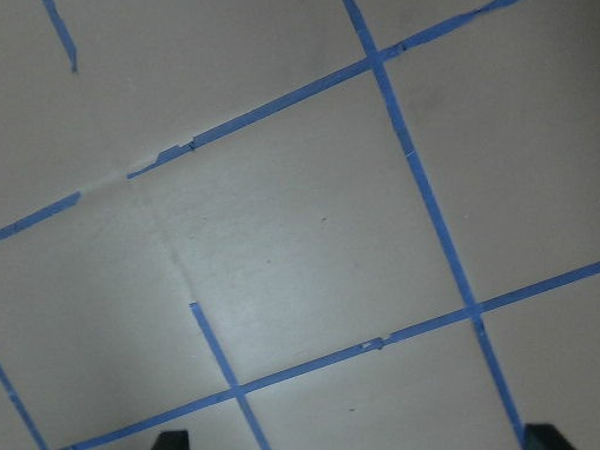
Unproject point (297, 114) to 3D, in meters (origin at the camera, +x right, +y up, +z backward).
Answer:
(-0.002, 0.096, -0.476)

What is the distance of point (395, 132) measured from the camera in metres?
0.464

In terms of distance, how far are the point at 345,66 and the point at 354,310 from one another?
219mm

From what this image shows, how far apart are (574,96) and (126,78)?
38.1 centimetres

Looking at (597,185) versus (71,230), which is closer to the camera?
(597,185)

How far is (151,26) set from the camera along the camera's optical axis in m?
0.482

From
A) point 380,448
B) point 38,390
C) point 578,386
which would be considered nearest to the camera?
point 578,386

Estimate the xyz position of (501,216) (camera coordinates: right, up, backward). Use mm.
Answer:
(173, 8, -463)

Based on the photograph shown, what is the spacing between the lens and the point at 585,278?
0.462 m

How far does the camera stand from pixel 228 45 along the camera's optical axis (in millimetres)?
473

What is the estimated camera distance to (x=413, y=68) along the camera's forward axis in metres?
0.449

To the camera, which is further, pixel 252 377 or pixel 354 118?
pixel 252 377

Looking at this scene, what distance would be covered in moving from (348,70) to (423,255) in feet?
0.569

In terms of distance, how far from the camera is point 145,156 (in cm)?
51.1

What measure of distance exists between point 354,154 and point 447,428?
279 mm

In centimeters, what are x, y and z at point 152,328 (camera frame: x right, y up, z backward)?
(-14.9, -10.4, -55.3)

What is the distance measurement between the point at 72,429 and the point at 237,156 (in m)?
0.365

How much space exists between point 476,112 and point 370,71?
0.094 meters

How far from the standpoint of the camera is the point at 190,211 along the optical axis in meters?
0.516

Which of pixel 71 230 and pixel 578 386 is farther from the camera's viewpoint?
pixel 71 230

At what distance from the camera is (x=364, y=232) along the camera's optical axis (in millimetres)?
489

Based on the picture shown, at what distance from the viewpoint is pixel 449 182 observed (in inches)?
18.30

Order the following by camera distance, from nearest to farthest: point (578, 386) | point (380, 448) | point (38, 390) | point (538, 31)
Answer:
point (538, 31) < point (578, 386) < point (380, 448) < point (38, 390)
